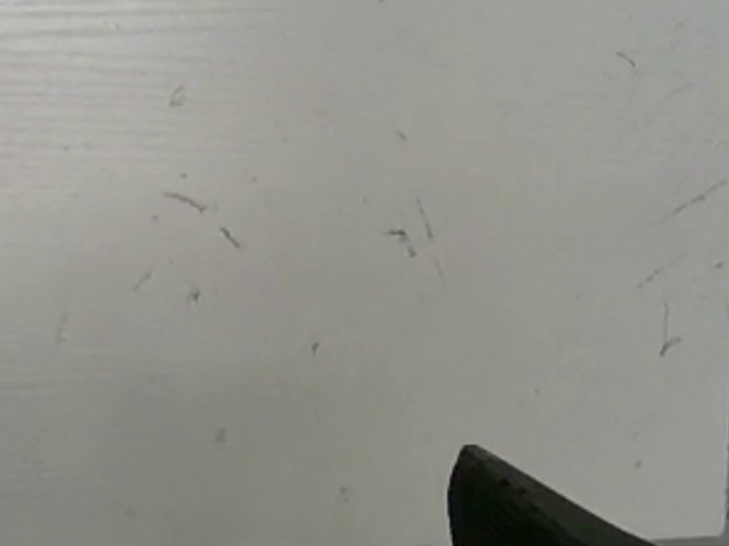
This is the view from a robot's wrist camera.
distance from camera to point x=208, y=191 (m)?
Around 0.368 meters.
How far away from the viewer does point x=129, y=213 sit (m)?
Close to 0.360 meters.
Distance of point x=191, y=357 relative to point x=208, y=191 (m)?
My estimate is 0.064 meters.
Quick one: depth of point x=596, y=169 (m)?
Close to 0.413 meters.
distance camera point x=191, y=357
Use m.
Point x=191, y=357 sits about 0.367 meters away.
